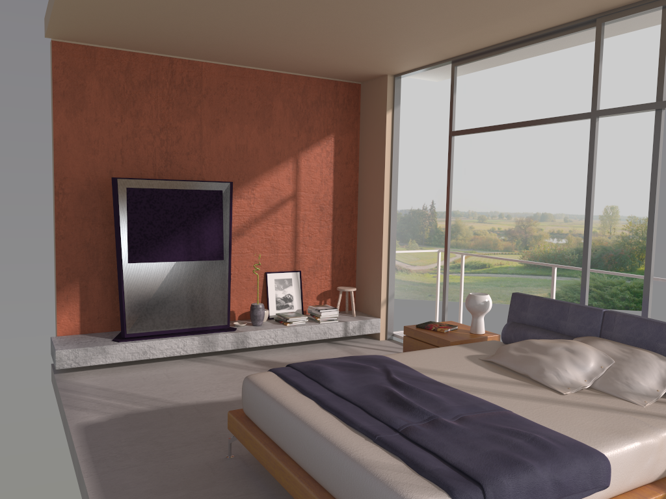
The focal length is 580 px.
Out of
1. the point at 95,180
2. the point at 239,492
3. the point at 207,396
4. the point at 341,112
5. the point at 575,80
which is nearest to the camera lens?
the point at 239,492

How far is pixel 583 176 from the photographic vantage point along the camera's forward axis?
22327 millimetres

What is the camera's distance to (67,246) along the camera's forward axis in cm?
572

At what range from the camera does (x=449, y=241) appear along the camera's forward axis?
609 centimetres

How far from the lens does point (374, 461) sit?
97.3 inches

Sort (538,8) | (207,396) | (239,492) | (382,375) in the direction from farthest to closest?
(207,396)
(538,8)
(382,375)
(239,492)

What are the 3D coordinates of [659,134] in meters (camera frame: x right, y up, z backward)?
(2.32, 0.82, -4.10)

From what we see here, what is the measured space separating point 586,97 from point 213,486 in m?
22.6

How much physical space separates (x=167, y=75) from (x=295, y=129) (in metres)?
1.57

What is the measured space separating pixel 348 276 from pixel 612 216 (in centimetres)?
1835

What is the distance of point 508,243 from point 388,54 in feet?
60.5

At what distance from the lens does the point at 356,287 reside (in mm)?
7435

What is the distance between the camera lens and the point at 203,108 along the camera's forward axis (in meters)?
6.27

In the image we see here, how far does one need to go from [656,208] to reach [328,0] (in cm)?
283

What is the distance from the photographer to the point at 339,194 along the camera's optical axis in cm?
720

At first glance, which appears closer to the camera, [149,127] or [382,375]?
[382,375]

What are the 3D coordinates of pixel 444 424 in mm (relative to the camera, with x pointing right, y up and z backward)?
(538, -845, -2780)

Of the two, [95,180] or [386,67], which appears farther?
[386,67]

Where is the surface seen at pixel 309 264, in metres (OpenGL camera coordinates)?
(-0.28, -0.19, -7.08)

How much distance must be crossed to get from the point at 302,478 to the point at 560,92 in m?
22.5

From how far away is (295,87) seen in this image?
22.3 feet

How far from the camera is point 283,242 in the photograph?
6.88 metres

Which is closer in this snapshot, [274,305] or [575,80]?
[274,305]
